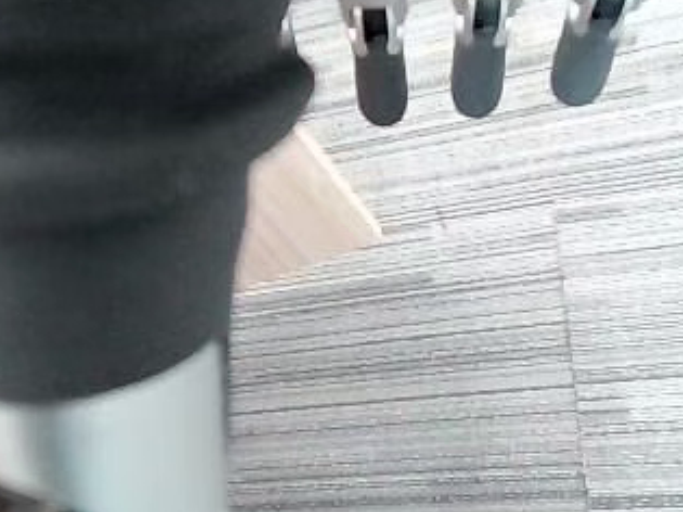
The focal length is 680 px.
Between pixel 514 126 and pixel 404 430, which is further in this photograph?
pixel 514 126

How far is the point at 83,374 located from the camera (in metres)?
0.069

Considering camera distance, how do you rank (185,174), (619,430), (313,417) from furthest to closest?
(313,417) > (619,430) > (185,174)

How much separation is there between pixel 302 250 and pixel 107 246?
57.3 centimetres

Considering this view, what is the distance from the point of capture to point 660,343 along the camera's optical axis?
557 mm

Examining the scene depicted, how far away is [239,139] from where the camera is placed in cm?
6.5

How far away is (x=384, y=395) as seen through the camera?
61.1 cm

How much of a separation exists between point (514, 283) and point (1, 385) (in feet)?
1.923

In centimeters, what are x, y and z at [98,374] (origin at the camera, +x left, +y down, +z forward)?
(2.5, 1.2, 7.0)

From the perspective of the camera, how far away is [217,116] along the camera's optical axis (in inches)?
2.45

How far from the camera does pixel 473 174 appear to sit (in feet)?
2.275

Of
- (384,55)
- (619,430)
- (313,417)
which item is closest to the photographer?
(384,55)

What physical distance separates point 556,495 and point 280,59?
1.765ft

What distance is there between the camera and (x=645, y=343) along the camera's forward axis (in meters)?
0.561

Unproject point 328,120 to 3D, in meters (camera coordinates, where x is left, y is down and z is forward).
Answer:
(0.015, -0.155, 0.797)

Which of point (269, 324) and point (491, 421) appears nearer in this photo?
point (491, 421)

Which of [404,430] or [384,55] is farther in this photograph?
[404,430]

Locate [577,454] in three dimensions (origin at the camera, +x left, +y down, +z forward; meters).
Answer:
(-0.189, 0.159, 0.538)

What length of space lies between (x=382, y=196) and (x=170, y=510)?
648mm

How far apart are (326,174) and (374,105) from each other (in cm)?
38.2

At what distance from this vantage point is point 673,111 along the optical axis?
25.70 inches

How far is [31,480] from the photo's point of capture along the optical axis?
0.073m
